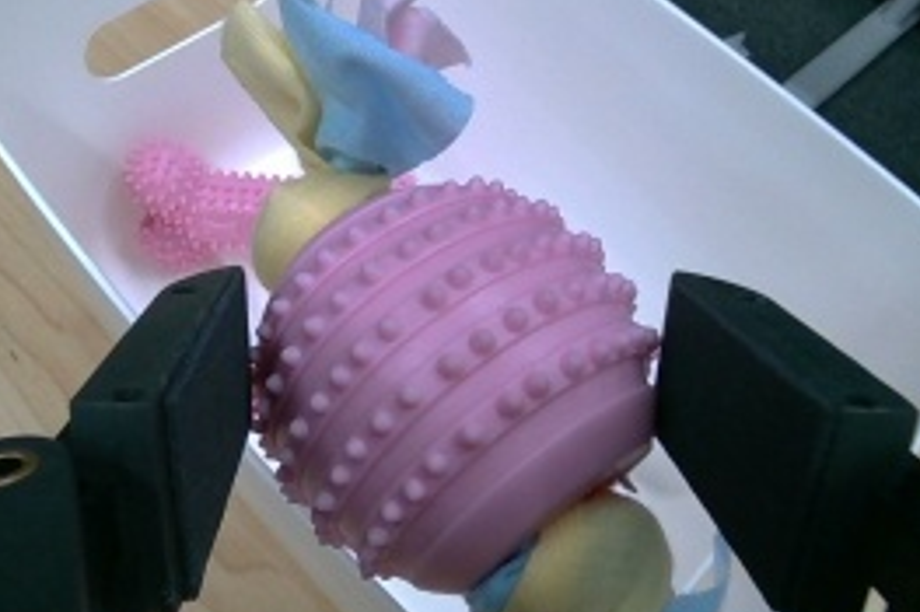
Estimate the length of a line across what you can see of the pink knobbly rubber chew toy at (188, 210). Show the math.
True span ≈ 4.7 cm
Edges: (169, 267), (205, 165)
Span in pixels = √((205 - 169)² + (267 - 165)²) = 108 px
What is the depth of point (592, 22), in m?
0.256
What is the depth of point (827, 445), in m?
0.070
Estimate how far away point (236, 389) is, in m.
0.095
